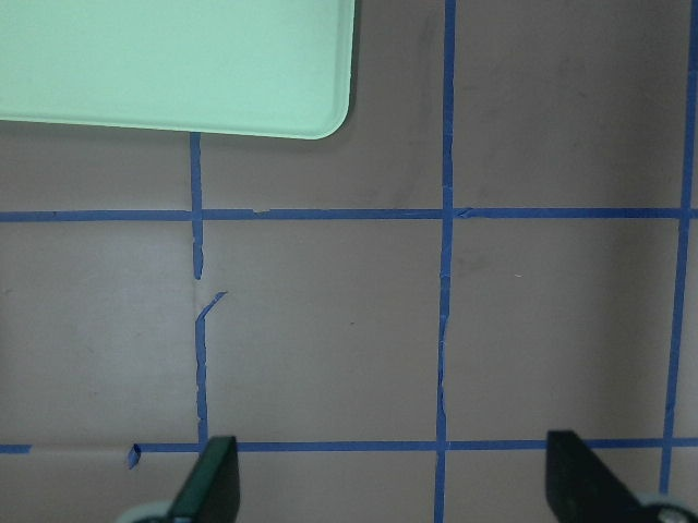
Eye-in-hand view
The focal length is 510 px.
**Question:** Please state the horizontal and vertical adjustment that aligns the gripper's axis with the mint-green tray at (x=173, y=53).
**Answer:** left by 17.7 cm, up by 21.6 cm

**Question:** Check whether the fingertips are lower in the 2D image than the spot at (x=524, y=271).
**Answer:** yes

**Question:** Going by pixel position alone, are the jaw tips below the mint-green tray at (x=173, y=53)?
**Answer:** yes

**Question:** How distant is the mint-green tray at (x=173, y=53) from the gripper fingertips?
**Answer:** 42.7 cm

